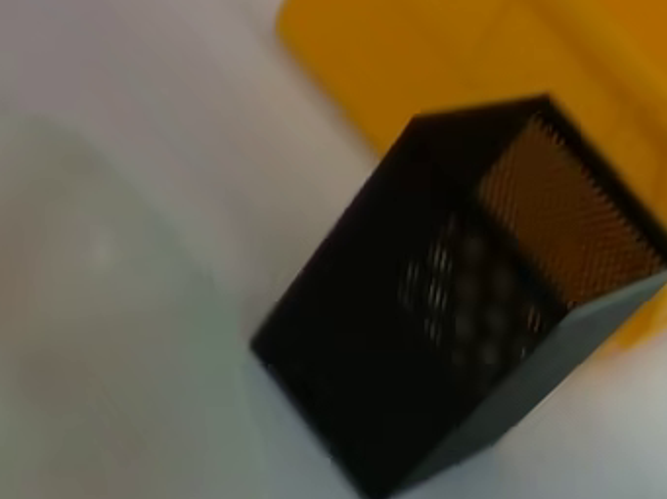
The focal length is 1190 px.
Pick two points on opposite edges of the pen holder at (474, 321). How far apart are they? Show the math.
True size ≈ 12.7 cm
Edges: (304, 420), (596, 150)
Size in pixels = √((596 - 304)² + (420 - 150)²) = 398 px
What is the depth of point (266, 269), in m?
0.422
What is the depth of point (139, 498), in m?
0.303
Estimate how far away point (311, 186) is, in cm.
46.7
